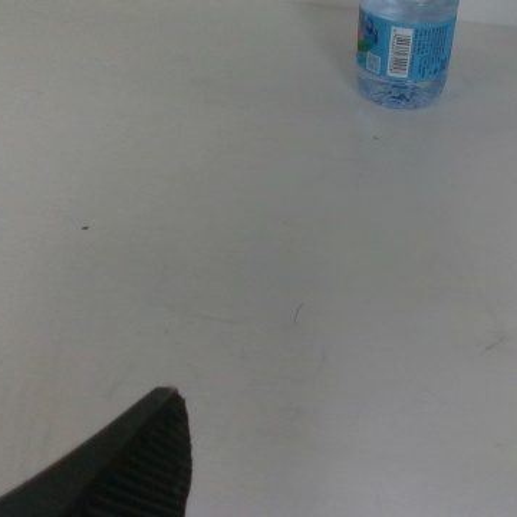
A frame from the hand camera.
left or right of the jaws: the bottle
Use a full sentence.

To grasp the bottle, the jaws have to slide right.

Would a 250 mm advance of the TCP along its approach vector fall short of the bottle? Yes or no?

Yes.

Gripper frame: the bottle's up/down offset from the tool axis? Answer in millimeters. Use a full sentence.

The vertical component of the bottle's offset from the gripper axis, in the wrist image, is 64 mm up.

